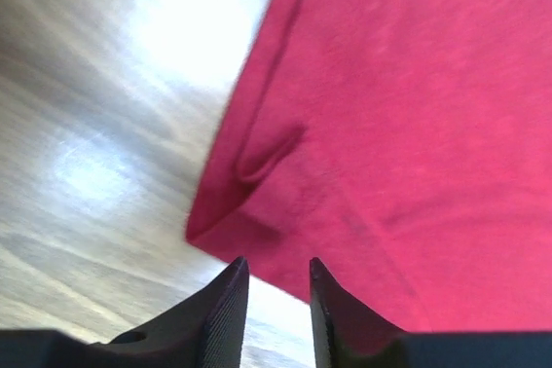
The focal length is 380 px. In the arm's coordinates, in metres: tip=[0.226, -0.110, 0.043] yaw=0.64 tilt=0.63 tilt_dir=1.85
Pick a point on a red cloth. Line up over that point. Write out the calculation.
Red cloth: pixel (410, 137)
Going straight down, the gripper lands at: (263, 242)
Offset right in the picture ~ 0.070 m
Offset up in the picture ~ 0.045 m
Picture right, in the arm's axes = (cos(yaw), sin(yaw)) = (cos(0.64), sin(0.64)) = (0.802, 0.597)
Picture up, in the arm's axes = (-sin(yaw), cos(yaw)) = (-0.597, 0.802)
Move = offset right * picture right + offset up * picture up = 0.070 * (0.802, 0.597) + 0.045 * (-0.597, 0.802) = (0.029, 0.078) m
Goal = tip + move = (0.226, -0.110) + (0.029, 0.078) = (0.255, -0.032) m
Length of the move = sqrt(0.029**2 + 0.078**2) = 0.083 m
Lined up before the move (within 0.02 m)? 0.083 >= 0.02, so no
